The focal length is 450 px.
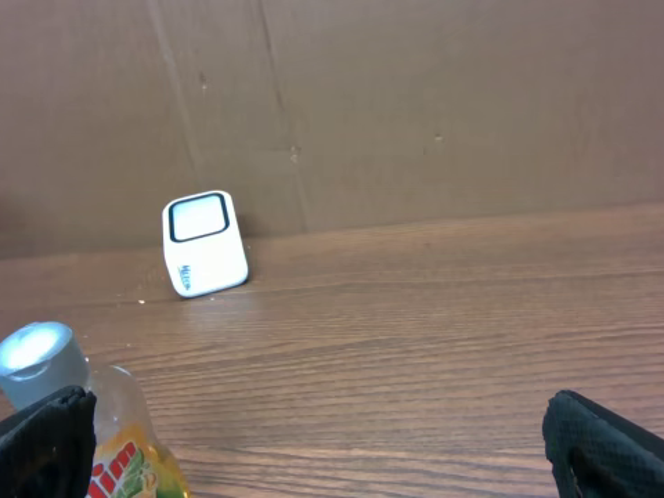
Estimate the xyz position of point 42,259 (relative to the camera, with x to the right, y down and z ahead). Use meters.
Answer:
(-0.485, 0.017, 0.745)

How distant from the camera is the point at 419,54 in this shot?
1.753 feet

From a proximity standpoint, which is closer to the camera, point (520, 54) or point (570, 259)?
point (570, 259)

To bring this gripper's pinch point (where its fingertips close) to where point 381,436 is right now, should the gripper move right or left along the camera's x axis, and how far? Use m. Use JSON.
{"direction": "right", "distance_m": 0.035}

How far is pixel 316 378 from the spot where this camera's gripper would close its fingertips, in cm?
29.2

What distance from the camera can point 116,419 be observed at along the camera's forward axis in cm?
22.4

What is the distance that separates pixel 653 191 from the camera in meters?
0.565

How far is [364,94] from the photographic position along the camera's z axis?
0.565 meters

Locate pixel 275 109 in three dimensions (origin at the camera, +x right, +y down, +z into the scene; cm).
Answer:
(-7.4, -18.4, 59.2)

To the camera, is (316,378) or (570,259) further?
(570,259)

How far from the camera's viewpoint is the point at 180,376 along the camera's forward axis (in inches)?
15.98

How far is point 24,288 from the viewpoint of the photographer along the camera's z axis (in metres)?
0.648

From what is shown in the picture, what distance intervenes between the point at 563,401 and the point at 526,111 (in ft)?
1.747

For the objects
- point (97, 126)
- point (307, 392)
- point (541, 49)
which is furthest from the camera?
point (97, 126)

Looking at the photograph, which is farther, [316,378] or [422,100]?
[422,100]

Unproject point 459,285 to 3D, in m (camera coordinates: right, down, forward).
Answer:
(0.134, 0.038, 0.470)

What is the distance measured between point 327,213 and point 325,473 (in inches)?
16.06

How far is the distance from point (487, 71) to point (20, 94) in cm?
64.6

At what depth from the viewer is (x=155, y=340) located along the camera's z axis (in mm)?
467

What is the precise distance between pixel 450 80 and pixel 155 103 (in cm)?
39.2

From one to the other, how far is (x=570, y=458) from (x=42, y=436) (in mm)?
97

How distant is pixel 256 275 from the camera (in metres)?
0.565

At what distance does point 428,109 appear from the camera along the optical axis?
0.562m

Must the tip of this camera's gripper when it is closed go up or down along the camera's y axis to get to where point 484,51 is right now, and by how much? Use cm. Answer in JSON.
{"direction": "up", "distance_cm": 26.5}

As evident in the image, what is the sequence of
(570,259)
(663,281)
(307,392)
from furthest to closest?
(570,259) > (663,281) > (307,392)

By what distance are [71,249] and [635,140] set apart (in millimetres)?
850

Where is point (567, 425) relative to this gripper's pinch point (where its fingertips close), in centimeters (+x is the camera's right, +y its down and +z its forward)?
(4.6, 0.0, -0.8)
